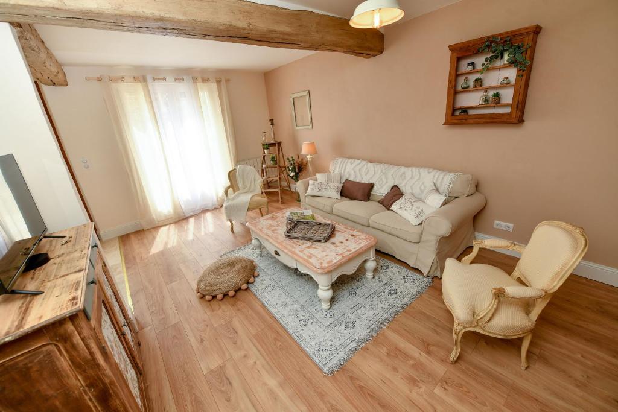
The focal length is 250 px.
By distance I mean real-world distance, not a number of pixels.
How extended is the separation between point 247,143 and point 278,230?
9.89 ft

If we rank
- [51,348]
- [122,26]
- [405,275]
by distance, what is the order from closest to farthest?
[51,348]
[122,26]
[405,275]

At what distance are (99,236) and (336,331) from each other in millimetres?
3911

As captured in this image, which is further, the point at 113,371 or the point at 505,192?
the point at 505,192

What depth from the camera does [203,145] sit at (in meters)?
4.43

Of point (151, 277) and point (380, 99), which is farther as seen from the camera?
point (380, 99)

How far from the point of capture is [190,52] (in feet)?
10.5

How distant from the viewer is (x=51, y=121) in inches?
127

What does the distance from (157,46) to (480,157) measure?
3.71 meters

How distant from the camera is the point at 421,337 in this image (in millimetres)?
1792

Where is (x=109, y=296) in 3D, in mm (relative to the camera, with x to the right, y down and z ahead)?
(-1217, 552, 1550)

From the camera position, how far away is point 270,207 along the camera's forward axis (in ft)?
15.1

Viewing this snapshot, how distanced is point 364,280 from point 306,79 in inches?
133

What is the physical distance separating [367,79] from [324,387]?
3362 millimetres

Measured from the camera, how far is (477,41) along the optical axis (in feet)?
7.50

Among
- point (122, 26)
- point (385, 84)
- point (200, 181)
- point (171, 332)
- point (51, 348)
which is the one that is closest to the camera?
point (51, 348)

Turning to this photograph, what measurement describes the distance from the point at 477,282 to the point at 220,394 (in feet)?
5.76

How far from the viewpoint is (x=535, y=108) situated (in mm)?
2188

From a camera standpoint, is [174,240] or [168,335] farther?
[174,240]

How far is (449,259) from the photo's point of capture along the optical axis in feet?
6.24

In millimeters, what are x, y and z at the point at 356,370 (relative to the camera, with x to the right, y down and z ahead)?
(303, 1038, 1605)

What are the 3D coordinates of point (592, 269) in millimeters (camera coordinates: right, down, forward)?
(2435, 543, 2178)

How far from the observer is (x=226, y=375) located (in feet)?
5.41
